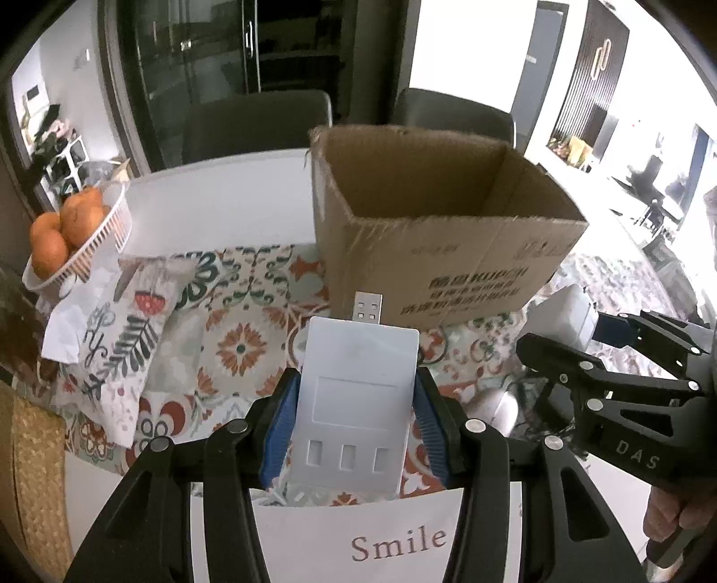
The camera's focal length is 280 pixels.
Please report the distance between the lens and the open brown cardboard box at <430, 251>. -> 16.4 centimeters
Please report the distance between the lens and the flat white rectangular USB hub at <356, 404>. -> 10.7 centimeters
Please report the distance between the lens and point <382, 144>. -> 23.5 centimeters
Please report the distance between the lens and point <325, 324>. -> 11.4 centimeters
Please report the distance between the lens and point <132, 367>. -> 19.4 centimeters
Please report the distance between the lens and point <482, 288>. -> 22.2 centimeters
